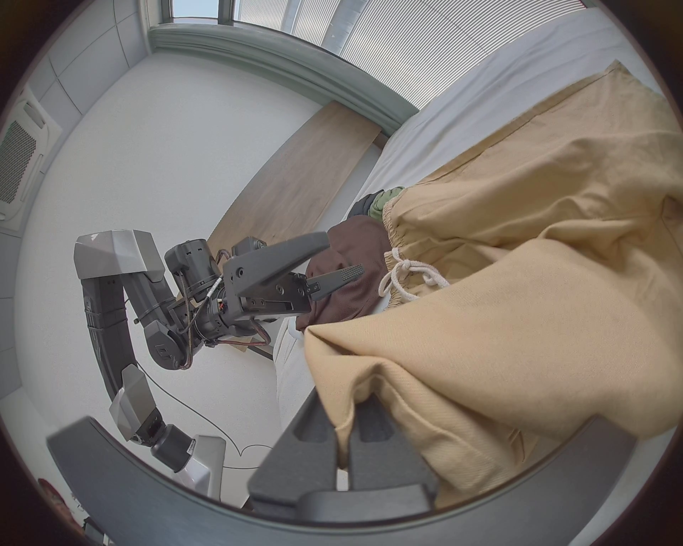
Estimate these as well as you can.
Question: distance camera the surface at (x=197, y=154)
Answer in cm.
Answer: 71.4 centimetres

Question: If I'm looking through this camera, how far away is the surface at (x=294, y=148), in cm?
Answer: 85.9 centimetres

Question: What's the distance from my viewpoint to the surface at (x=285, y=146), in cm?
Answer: 84.6 centimetres

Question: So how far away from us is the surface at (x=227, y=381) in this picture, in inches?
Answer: 28.2 inches

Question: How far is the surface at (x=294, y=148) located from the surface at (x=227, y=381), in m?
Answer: 1.224 metres

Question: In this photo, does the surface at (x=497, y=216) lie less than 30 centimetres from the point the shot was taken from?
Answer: Yes

